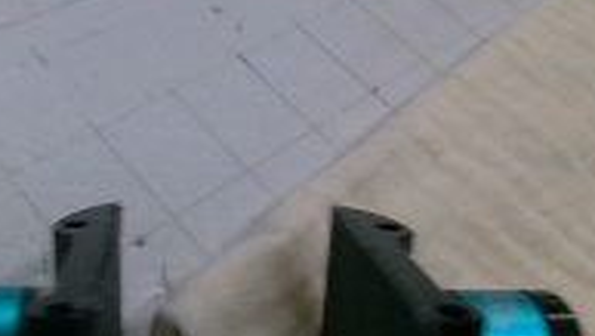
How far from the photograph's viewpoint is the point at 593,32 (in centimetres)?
18.8

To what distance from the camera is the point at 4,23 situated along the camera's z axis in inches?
5.29

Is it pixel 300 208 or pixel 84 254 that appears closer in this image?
pixel 84 254

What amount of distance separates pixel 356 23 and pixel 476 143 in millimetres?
42

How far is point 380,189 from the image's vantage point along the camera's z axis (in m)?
0.12

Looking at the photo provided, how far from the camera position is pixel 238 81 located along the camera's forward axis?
14.5 centimetres

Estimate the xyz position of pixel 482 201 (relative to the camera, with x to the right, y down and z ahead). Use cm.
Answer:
(3.1, 0.6, 12.5)

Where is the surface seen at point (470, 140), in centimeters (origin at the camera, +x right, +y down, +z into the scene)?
(3.5, -0.5, 15.0)

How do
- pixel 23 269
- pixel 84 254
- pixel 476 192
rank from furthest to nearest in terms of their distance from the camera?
pixel 476 192 > pixel 23 269 > pixel 84 254

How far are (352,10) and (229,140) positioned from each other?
0.180 feet

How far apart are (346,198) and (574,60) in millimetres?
91

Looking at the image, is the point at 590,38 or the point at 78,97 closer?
the point at 78,97

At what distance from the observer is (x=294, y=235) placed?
0.338 feet

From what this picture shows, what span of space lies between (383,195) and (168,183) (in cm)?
3.9

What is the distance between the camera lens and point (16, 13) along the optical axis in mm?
137

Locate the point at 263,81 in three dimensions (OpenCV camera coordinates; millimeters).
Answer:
(-8, -18, 147)

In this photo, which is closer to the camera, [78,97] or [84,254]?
[84,254]

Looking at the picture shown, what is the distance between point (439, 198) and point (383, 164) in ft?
0.04

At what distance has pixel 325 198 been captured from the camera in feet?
0.38

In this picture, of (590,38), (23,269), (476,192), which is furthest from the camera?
(590,38)

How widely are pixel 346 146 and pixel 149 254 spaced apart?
0.163 feet

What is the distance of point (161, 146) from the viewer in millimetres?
128

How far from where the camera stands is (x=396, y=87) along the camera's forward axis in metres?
0.16
